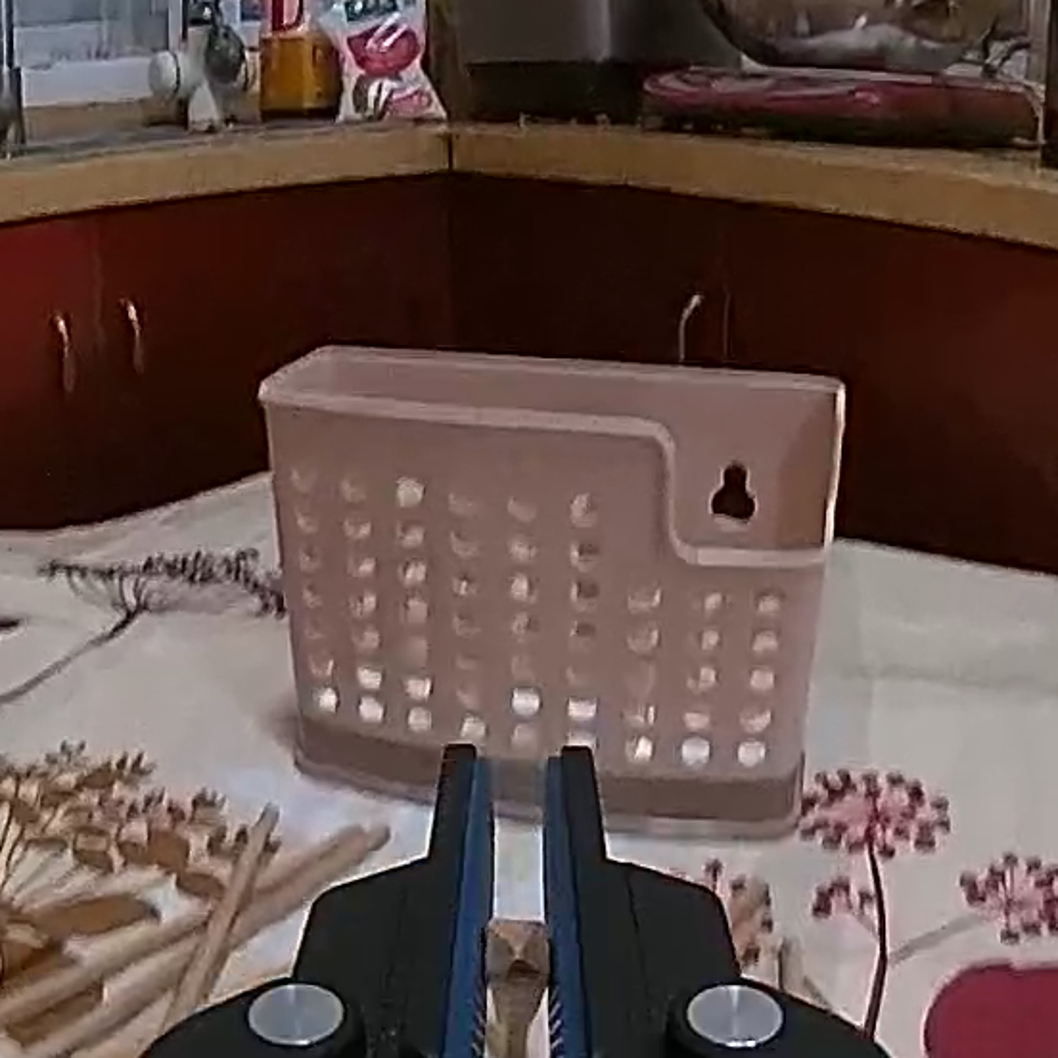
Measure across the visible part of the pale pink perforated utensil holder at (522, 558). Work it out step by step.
True span ≈ 17.9 cm
Opposite edges: (284, 572), (818, 604)
Span in the image = √((818 - 284)² + (604 - 572)²) = 535 px
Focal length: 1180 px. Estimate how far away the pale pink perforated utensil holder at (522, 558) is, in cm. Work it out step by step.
Distance from the camera = focal length · true span / span in the image = 1180 · 17.9 / 535 = 39.5 cm
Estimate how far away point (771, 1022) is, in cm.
7.8
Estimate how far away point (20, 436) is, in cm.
93.2
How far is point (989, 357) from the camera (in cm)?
75.0
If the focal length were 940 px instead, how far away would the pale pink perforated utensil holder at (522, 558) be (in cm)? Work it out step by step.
Distance from the camera = focal length · true span / span in the image = 940 · 17.9 / 535 = 31.5 cm
